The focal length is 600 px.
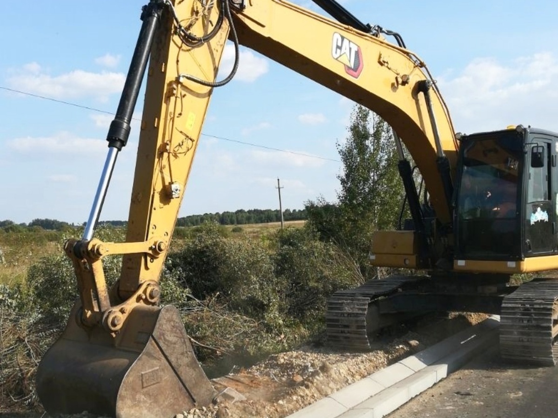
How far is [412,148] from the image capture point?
27.3ft

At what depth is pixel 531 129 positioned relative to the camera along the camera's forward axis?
7.79m

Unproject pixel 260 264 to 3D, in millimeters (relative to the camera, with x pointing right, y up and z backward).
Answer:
(-347, -1058, -11375)

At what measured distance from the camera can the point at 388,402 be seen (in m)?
5.64

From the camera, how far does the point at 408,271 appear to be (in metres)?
13.3

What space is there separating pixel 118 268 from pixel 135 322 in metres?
4.61

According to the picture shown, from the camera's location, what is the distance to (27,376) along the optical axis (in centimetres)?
703

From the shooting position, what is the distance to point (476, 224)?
25.9 feet

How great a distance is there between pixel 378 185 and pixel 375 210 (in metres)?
0.61

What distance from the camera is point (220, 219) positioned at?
14766 millimetres

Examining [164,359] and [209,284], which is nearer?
[164,359]

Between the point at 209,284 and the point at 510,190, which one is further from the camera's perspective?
the point at 209,284

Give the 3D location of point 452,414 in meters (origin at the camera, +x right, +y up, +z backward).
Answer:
(1.62, -1.92, -5.62)

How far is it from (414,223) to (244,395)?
14.5ft

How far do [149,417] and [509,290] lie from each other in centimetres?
593

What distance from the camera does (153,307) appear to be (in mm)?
4738

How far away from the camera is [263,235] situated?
16531 mm

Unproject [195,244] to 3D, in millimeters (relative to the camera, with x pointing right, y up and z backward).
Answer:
(-1650, -700, -11844)

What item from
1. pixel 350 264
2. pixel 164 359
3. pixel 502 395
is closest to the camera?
pixel 164 359

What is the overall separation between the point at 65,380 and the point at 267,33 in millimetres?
3618

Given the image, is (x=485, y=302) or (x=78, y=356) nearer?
(x=78, y=356)

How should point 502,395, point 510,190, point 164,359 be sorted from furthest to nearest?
point 510,190 > point 502,395 > point 164,359

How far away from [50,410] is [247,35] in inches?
149
